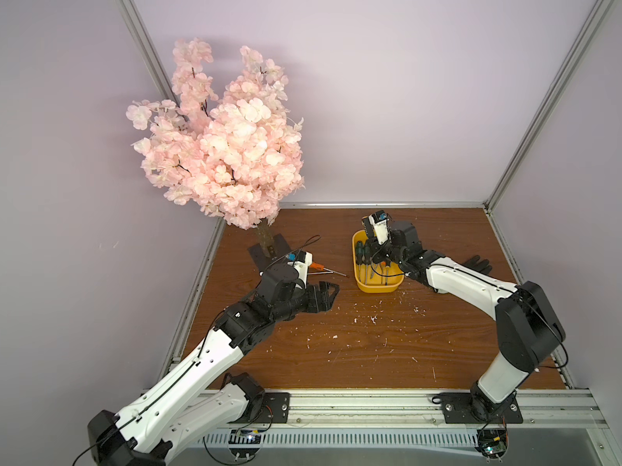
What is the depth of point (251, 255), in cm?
107.1
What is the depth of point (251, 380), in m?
0.69
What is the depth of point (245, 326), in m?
0.50
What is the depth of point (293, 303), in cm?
60.5
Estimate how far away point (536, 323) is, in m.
0.49
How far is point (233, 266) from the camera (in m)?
1.05
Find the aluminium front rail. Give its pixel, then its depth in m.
(535, 409), 0.759 m
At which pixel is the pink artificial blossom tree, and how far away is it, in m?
(233, 154), 0.591 m
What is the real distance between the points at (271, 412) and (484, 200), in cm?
115.8
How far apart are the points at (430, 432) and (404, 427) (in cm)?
6.5
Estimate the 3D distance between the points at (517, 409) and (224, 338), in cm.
76.7
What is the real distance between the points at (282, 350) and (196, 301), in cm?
36.6
